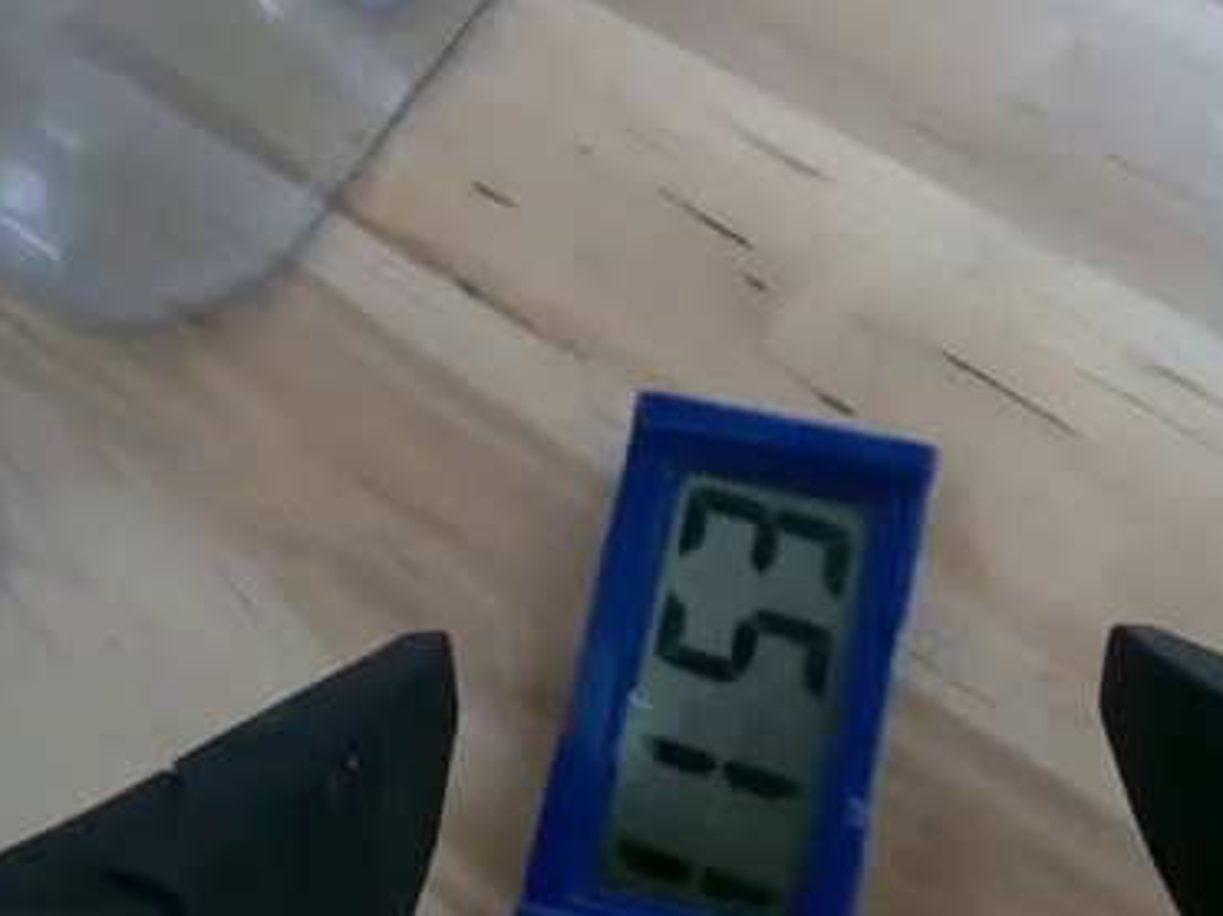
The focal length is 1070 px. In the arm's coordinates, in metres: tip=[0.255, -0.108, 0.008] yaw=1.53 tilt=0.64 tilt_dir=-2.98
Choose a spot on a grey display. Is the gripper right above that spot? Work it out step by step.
Grey display: pixel (730, 683)
Where the gripper would land: (807, 673)
Offset right in the picture ≈ -0.009 m
Offset up in the picture ≈ -0.001 m
Picture right, in the arm's axes = (cos(yaw), sin(yaw)) = (cos(1.53), sin(1.53)) = (0.041, 0.999)
Picture up, in the arm's axes = (-sin(yaw), cos(yaw)) = (-0.999, 0.041)
Move = offset right × picture right + offset up × picture up = -0.009 × (0.041, 0.999) + (-0.001) × (-0.999, 0.041) = (0.001, -0.009) m
New position = tip + move = (0.255, -0.108) + (0.001, -0.009) = (0.256, -0.117) m
Distance to move = √(0.001² + (-0.009)²) = 0.009 m
Lined up (within 0.02 m)? 0.009 < 0.02, so yes
